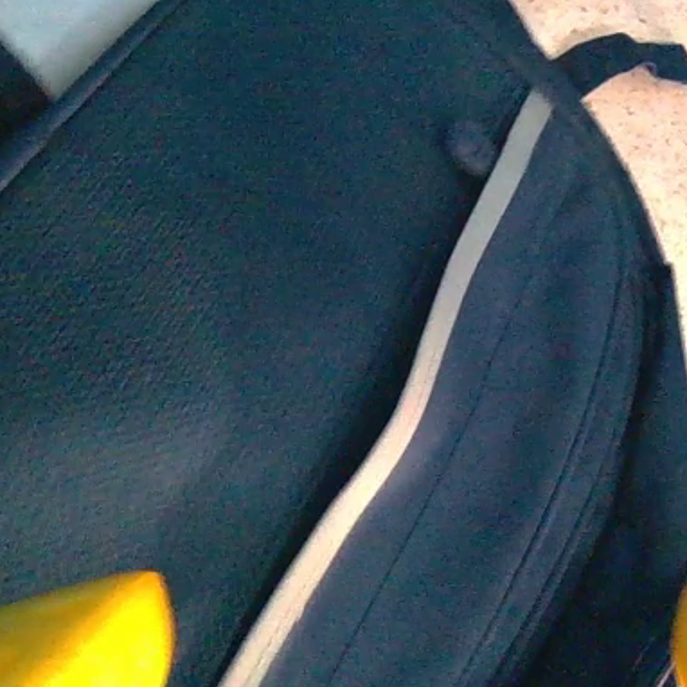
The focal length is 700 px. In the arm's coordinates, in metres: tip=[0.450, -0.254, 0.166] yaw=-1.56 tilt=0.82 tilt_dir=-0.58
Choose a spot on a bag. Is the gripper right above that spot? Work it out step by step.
Bag: at (294, 328)
Spot straight below the gripper: (251, 563)
Offset right in the image ≈ 0.010 m
Offset up in the image ≈ 0.055 m
Image right, in the arm's axes = (cos(yaw), sin(yaw)) = (cos(-1.56), sin(-1.56)) = (0.011, -1.000)
Image up, in the arm's axes = (-sin(yaw), cos(yaw)) = (1.000, 0.011)
Move = offset right × image right + offset up × image up = 0.010 × (0.011, -1.000) + 0.055 × (1.000, 0.011) = (0.055, -0.009) m
Goal = tip + move = (0.450, -0.254) + (0.055, -0.009) = (0.505, -0.263) m
Distance to move = √(0.055² + (-0.009)²) = 0.056 m
Lined up (within 0.02 m)? 0.056 ≥ 0.02, so no
